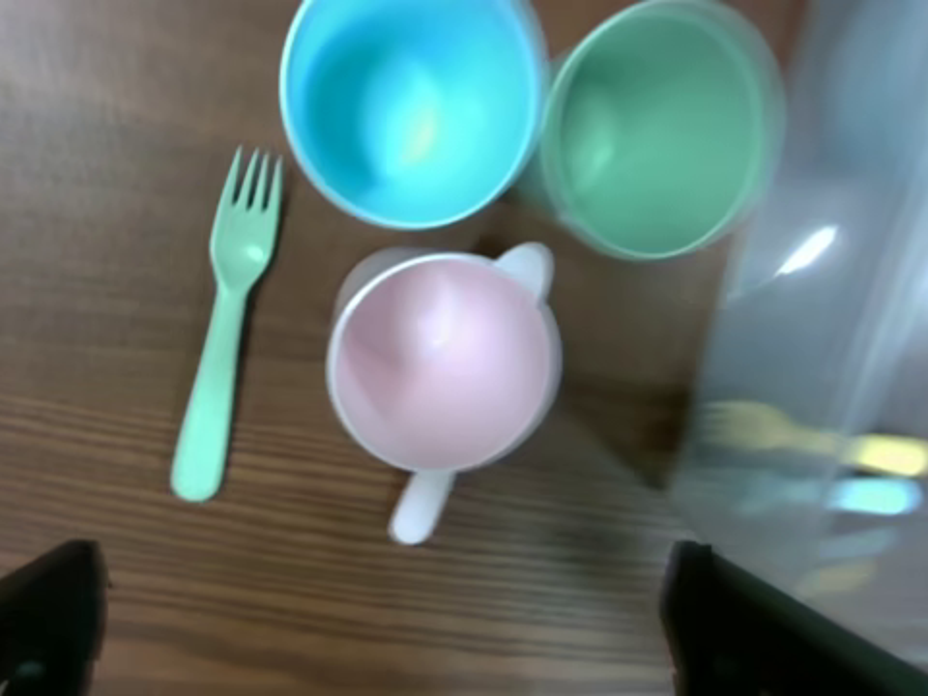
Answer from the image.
Lining the jaws up with the green cup at (650, 167) requires a translation of 103 mm right and 29 mm up.
Looking down the gripper's axis, the fingertips are behind the blue cup at (414, 80) by 200 mm.
The gripper's vertical error to the blue cup at (414, 80), expressed in its own frame, is 59 mm up.
Depth-wise, along the approach, the green cup at (650, 167) lies in front of the fingers by 180 mm.
The left/right displacement of the blue cup at (414, 80) relative to the tool tip is 11 mm right.
